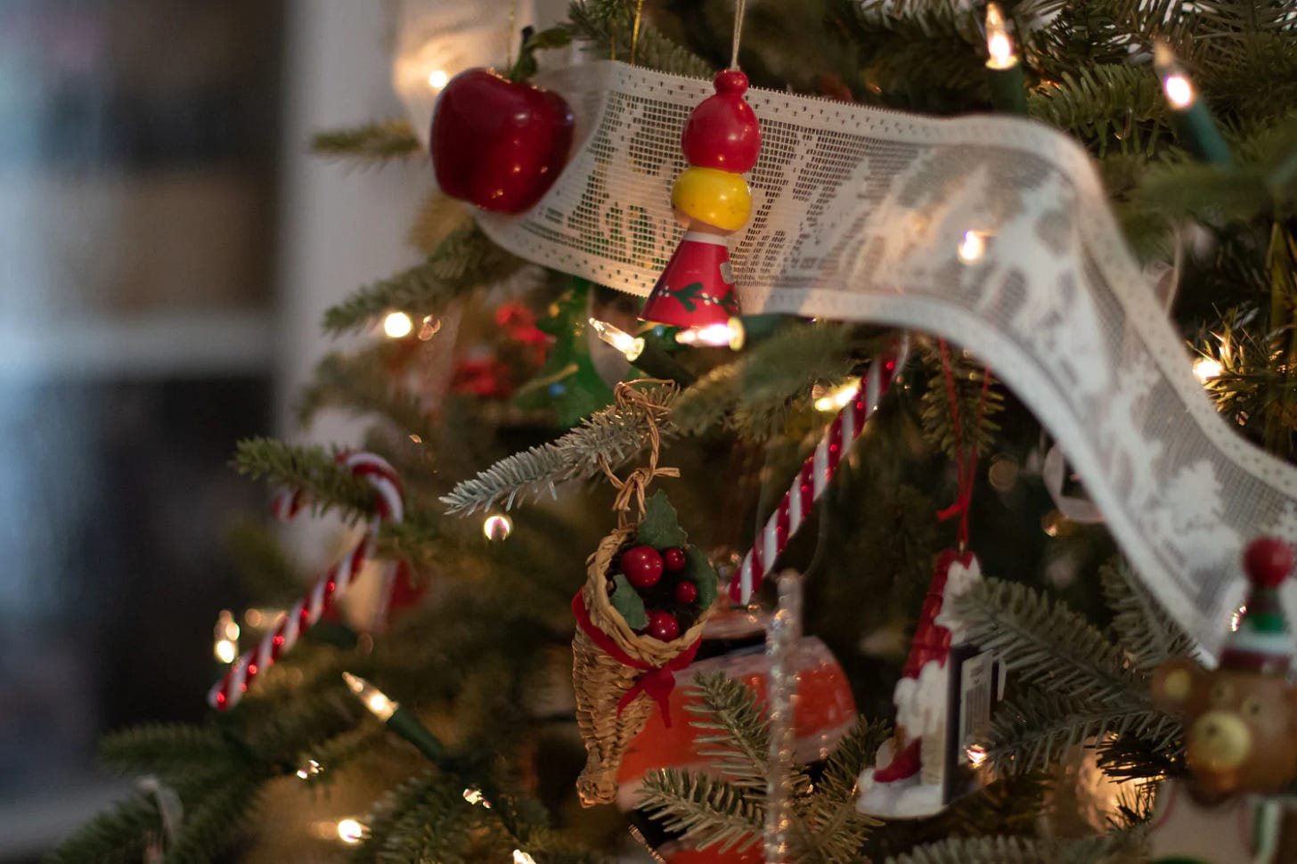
[request] What's the minimum gripper opening that fits around the wicker basket ornament at x=619, y=650 (inches)? Digits only.
[reply] 1.3
[request] So how long's the red hanging cord at x=960, y=455 (inches)? Digits only.
[reply] 2.3
[request] Estimate the striped candy cane at x=322, y=585's real width, not how big it looks in the image. Use inches. Digits only.
[reply] 1.5
